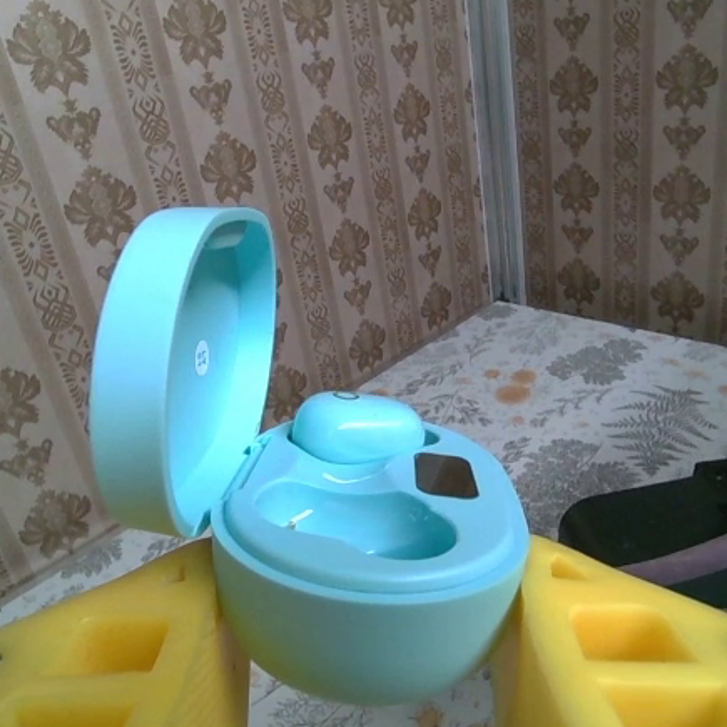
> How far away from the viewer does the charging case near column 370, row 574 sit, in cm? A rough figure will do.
7 centimetres.
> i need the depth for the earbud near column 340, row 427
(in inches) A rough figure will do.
4 inches.
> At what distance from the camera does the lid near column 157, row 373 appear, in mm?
63 millimetres.
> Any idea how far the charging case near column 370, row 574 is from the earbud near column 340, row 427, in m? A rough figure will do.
0.03 metres.
